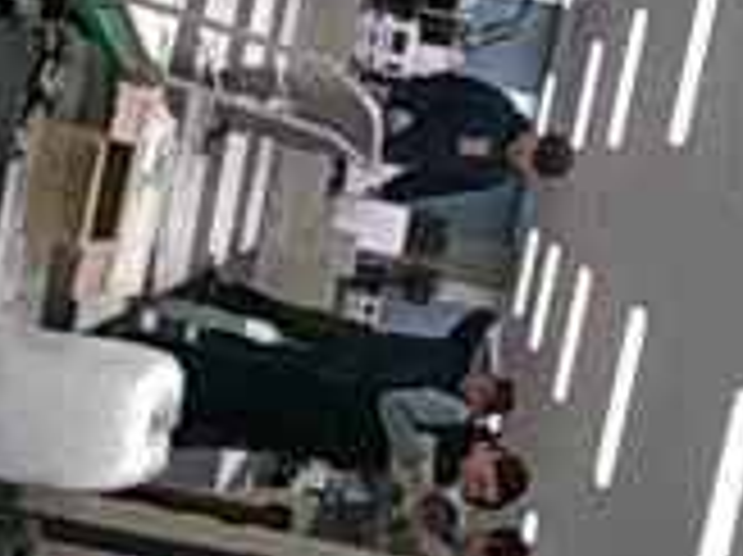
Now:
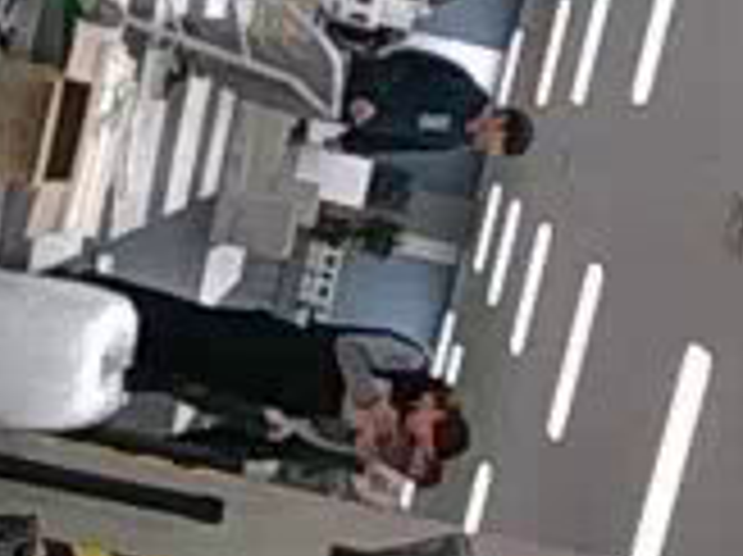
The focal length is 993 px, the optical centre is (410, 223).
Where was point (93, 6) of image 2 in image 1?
[135, 68]
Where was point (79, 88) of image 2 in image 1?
[123, 150]
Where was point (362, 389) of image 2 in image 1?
[406, 445]
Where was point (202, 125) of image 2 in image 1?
[242, 180]
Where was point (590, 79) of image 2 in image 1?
[625, 122]
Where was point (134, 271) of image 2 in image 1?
[178, 325]
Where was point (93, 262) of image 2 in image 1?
[137, 319]
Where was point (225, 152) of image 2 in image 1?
[264, 206]
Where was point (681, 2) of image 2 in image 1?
[716, 43]
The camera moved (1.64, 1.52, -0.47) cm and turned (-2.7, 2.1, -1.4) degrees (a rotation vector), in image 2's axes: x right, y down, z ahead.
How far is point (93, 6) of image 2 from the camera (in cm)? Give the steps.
Same point in image 1: (135, 68)
Lens distortion: small
Without the rotation = (135, 68) rotated by (2.7, -2.1, 1.4) degrees = (97, 10)
Parallax in x = 97 - 93 = 4 px, too small to triangulate
Depth by eye: about 277.9 cm
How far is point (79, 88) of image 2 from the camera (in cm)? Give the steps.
Same point in image 1: (123, 150)
Lens distortion: small
Without the rotation = (123, 150) rotated by (2.7, -2.1, 1.4) degrees = (84, 94)
Parallax in y = 94 - 88 = 6 px, too small to triangulate
Depth by eye: about 291.2 cm
